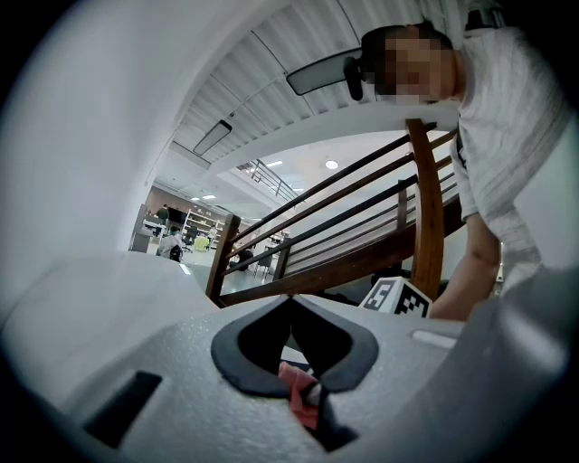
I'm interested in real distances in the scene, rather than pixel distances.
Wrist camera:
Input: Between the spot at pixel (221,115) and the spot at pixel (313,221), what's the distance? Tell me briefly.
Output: Looks like 2.62 metres.
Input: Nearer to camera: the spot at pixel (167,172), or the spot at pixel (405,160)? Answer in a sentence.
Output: The spot at pixel (405,160) is nearer.
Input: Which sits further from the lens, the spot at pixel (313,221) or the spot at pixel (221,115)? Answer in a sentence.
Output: The spot at pixel (313,221) is more distant.
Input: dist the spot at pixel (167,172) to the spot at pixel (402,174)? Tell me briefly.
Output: Around 7.03 metres, point to point.
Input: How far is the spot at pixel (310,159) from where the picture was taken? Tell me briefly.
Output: Maybe 3.71 metres.
